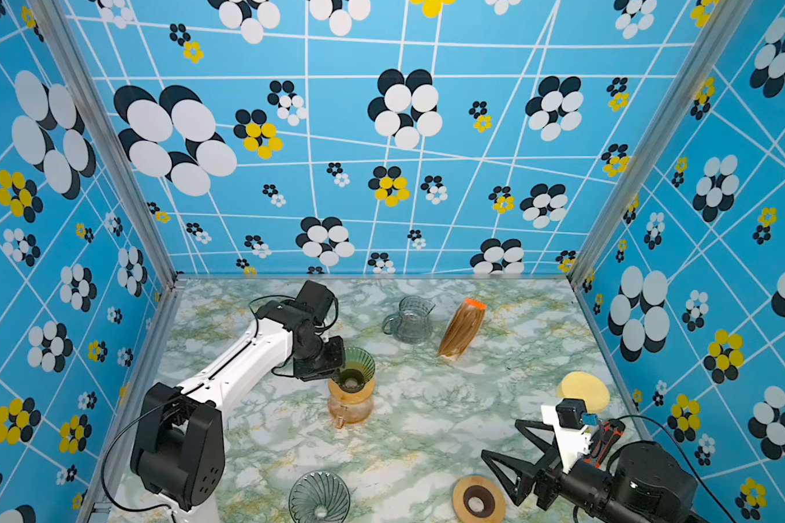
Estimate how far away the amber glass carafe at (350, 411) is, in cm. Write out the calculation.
Endpoints: (329, 411), (372, 411)
True size: about 9.8 cm
Size in pixels = 372 - 329 = 43 px
Focal length: about 420 px
Depth = focal length * true size / size in pixels = 420 * 9.8 / 43 = 95.7 cm
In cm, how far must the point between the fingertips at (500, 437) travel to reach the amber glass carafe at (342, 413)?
39.8
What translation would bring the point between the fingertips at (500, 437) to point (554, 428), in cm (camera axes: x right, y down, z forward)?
3.5, -4.0, -9.6
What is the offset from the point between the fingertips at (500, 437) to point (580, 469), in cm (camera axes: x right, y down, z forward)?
7.1, 1.4, -9.3
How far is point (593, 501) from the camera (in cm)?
53.4
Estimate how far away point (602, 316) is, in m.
1.153
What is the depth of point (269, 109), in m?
0.905
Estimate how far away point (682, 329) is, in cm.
88.3
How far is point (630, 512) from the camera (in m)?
0.507
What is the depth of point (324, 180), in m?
1.039
